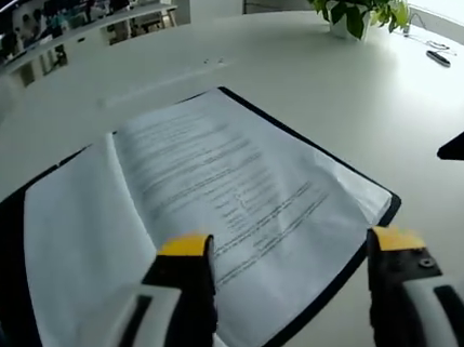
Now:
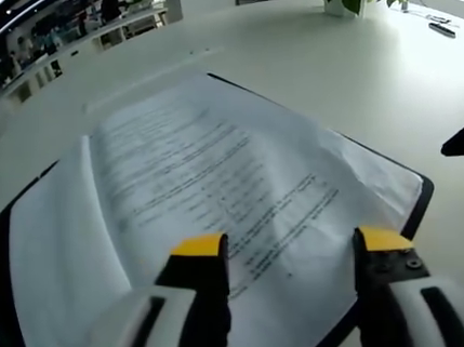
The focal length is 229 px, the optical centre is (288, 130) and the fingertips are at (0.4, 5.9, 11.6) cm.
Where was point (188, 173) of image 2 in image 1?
[209, 172]
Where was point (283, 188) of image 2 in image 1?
[287, 192]
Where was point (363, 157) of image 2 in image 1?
[348, 175]
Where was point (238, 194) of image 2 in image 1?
[252, 193]
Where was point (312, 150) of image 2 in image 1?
[310, 166]
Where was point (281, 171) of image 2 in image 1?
[286, 179]
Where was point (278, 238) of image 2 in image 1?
[281, 229]
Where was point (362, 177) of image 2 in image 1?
[347, 188]
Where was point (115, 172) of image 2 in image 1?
[144, 169]
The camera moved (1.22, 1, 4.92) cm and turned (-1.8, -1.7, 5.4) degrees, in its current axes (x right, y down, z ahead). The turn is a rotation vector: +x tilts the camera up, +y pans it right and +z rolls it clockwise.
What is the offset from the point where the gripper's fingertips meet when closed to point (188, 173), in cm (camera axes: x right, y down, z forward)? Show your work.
In image 1: (209, 172)
Lens distortion: too large to triangulate
Depth ~ 15.7 cm
Right of the camera ~ -7.5 cm
Down from the camera ~ 3.2 cm
From the fingertips = (right, down, depth) - fingertips = (-7.5, 3.2, 15.7) - (0.4, 5.9, 11.6) = (-7.9, -2.7, 4.1) cm
Is that point where the fingertips would close? no
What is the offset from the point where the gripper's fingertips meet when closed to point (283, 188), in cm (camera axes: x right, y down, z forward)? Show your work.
In image 1: (287, 192)
Lens distortion: small
Corrected for the turn = (287, 192) rotated by (1.8, 1.7, -5.4) degrees = (299, 184)
Disparity in x = 299 - 283 = 16 px
Pixels from centre = 299 - 288 = 11 px
Depth = (focal length * move right - pixels from centre * move ahead) / disparity = (229 * 1.22 - 11 * 4.92) / 16 = (279.38 - 54.12) / 16 = 225.26 / 16 = 14.1 cm
Right of the camera = (x - centre x) * depth / focal length = (283 - 288) * 14.1 / 229 = -0.3 cm
Down from the camera = (y - centre y) * depth / focal length = (188 - 130) * 14.1 / 229 = 3.6 cm
From the fingertips = (right, down, depth) - fingertips = (-0.3, 3.6, 14.1) - (0.4, 5.9, 11.6) = (-0.7, -2.3, 2.5) cm
Is that point where the fingertips would close? no
